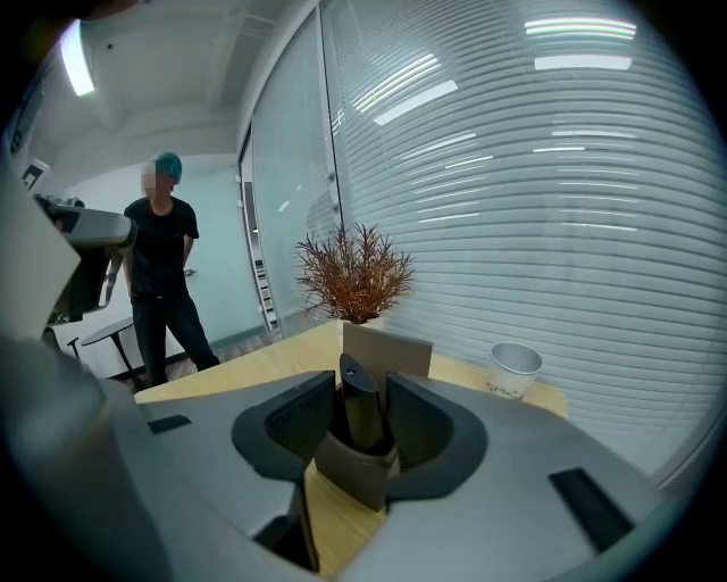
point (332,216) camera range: 51.7 centimeters
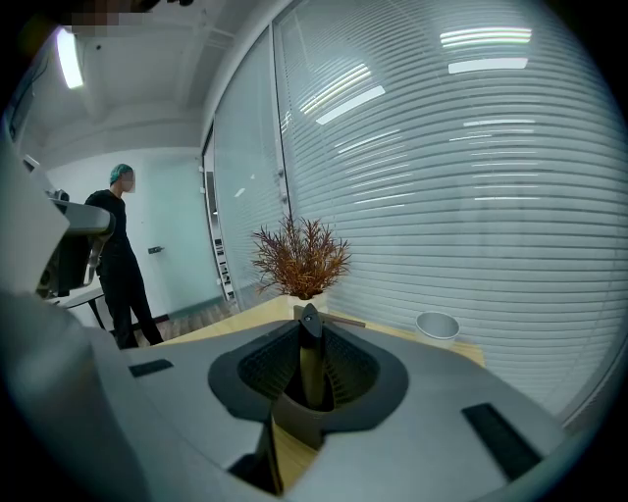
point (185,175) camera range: 169.7 centimeters
